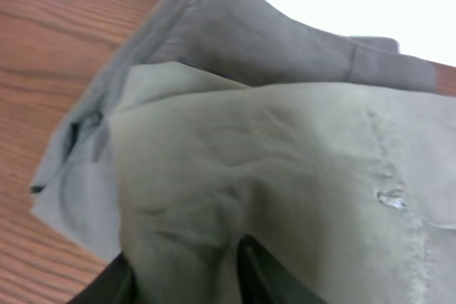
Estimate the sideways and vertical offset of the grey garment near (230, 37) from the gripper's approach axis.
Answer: To line the gripper up with the grey garment near (230, 37) in its own frame, it should move 3.4 centimeters to the right and 5.6 centimeters up.
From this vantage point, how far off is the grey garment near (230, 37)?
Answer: The camera is 25.3 centimeters from the grey garment near (230, 37).
